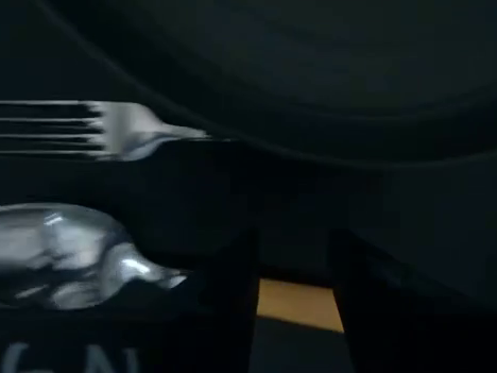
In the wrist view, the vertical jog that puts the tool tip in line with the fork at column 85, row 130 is 3.1cm up.
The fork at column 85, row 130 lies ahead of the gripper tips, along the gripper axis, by 2.9cm.
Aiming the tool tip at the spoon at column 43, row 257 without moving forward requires 9.7cm to the left and 1.6cm down.
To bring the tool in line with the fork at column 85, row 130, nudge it left.
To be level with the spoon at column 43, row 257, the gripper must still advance 1.7cm.
